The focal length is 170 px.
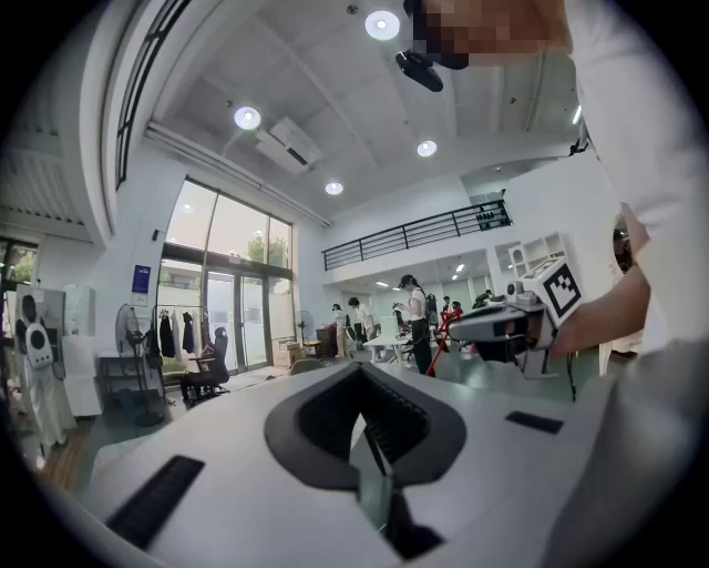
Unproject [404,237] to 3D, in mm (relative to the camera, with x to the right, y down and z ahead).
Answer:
(1402, -1308, 4704)

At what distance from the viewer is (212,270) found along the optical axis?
2890 millimetres

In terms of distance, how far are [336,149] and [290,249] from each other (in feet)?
10.746

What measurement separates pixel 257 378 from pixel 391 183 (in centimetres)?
650.2

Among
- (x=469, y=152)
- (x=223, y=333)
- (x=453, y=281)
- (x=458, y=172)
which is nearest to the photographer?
(x=223, y=333)

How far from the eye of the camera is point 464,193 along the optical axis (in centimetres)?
414.2

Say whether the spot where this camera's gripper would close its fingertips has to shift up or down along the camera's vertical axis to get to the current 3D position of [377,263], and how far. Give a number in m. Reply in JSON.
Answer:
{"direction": "up", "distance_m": 0.640}

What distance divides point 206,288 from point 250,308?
3.751 ft

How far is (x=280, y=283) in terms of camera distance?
4.582 m

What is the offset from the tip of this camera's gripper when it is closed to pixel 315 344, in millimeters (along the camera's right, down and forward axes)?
(-1091, 1554, 4040)

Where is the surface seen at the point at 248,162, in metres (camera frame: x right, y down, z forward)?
(-2.815, -3.135, 3.363)

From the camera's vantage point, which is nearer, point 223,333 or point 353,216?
point 223,333

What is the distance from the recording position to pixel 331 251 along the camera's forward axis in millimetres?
5932

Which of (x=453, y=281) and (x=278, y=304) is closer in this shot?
(x=278, y=304)

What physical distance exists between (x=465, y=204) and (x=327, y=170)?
166.26 inches

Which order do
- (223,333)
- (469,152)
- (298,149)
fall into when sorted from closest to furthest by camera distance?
(223,333) < (298,149) < (469,152)

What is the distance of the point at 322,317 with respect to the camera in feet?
17.744

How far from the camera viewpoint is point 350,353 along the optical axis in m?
4.681

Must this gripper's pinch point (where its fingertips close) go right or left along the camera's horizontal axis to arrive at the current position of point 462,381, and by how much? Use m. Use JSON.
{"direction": "right", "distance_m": 1.579}

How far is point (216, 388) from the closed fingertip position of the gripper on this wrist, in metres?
3.430

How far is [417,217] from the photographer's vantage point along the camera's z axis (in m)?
4.686

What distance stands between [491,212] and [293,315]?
7030 millimetres

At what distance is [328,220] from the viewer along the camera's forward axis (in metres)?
6.100

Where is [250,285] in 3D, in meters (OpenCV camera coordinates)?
(-2.618, 0.072, 3.749)

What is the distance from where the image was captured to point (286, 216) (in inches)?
196.24

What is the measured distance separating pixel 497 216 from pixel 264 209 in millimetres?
7286

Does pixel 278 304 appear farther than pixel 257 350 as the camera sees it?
Yes
